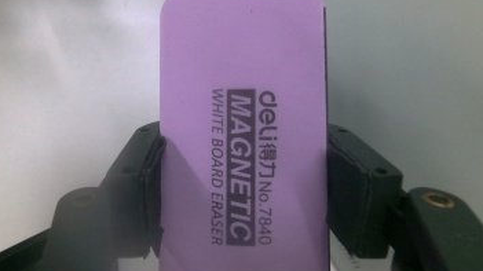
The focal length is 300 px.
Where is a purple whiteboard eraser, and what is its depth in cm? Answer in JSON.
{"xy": [244, 99], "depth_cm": 8.0}
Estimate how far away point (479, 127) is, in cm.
10.0
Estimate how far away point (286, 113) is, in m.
0.08
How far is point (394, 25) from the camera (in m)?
0.12
